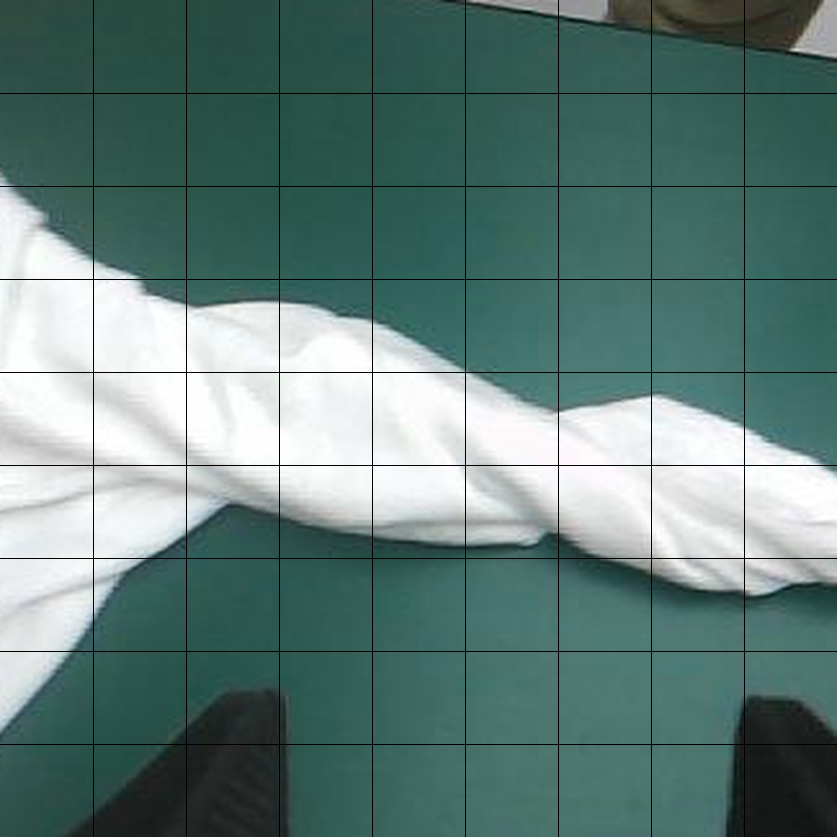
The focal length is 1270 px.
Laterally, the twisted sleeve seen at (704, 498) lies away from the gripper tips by 6.8 centimetres right.
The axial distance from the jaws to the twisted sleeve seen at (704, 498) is 29.0 centimetres.
